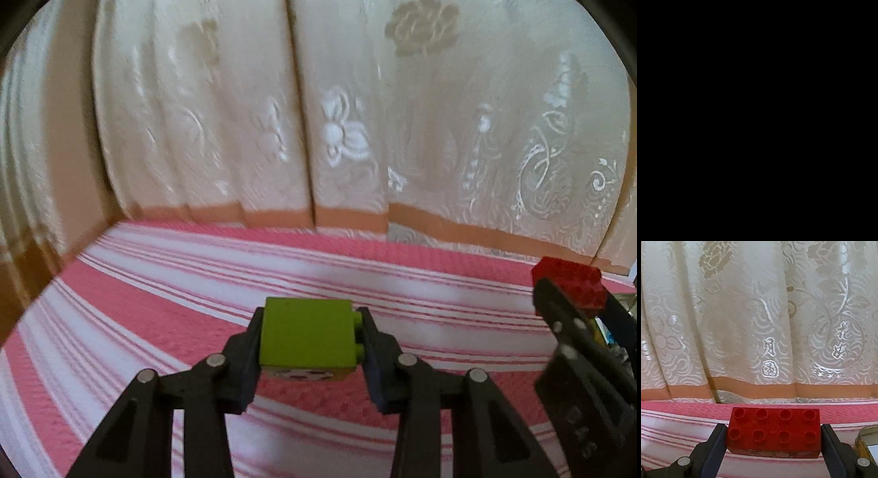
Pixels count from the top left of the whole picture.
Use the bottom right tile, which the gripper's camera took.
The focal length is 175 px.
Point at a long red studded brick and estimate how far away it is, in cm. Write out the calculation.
Position in the image: (774, 431)
Endpoints: (773, 457), (774, 407)
Span in the image = √((774 − 773)² + (457 − 407)²) = 50 px
Actual span ≈ 3.3 cm
Distance from the camera = focal length × actual span ÷ span in the image = 175 × 3.3 ÷ 50 = 11.6 cm
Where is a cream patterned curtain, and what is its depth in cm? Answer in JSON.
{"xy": [770, 298], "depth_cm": 22.4}
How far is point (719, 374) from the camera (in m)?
0.317
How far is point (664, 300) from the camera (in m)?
0.207
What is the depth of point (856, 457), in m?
0.074
